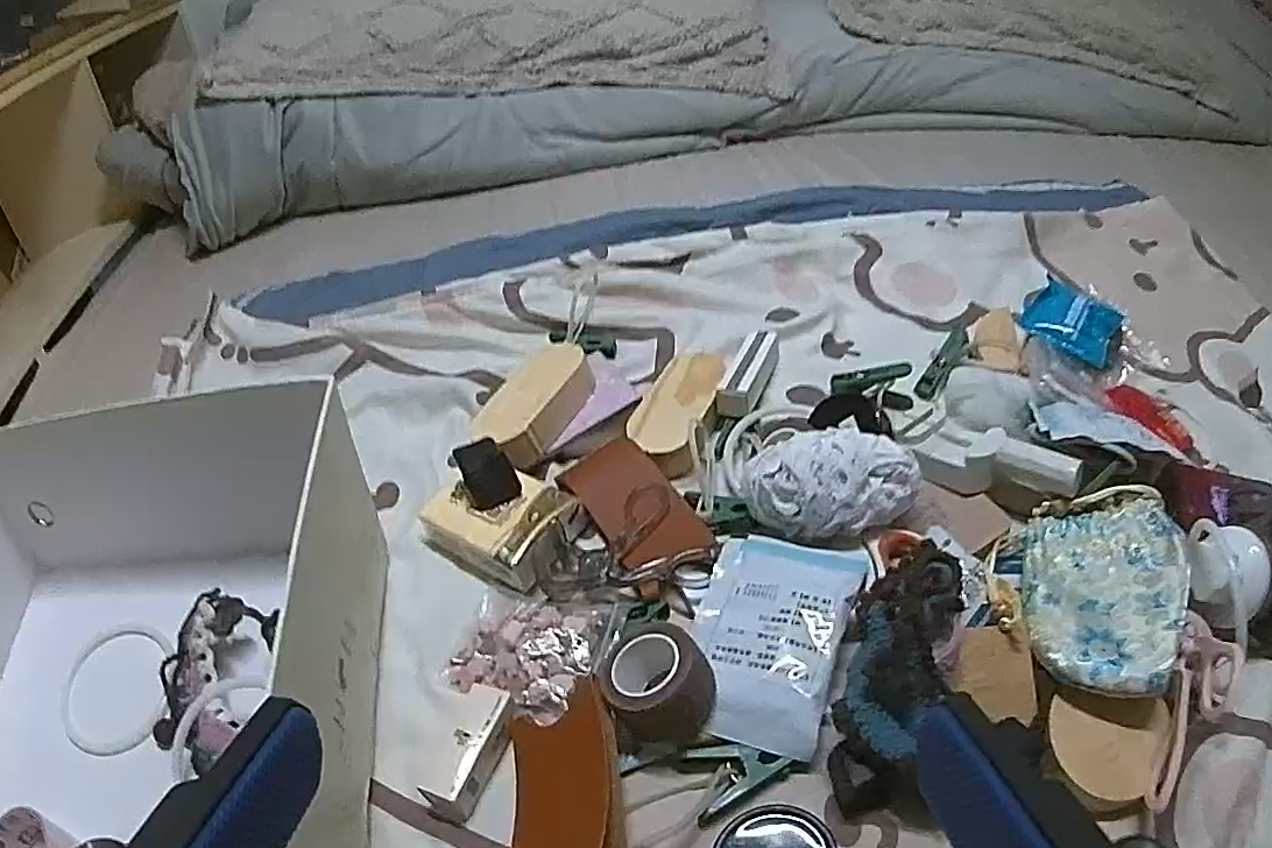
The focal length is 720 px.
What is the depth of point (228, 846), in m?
0.076
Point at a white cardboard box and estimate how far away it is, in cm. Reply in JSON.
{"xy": [246, 494], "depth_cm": 33.5}
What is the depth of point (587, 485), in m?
0.370
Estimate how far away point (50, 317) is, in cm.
60.6
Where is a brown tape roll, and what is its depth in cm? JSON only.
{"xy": [654, 678], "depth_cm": 26.5}
